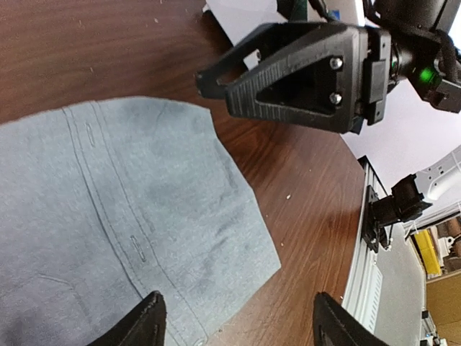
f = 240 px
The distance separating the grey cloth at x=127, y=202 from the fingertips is 12.5 centimeters.
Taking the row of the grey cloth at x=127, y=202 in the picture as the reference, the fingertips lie below it.
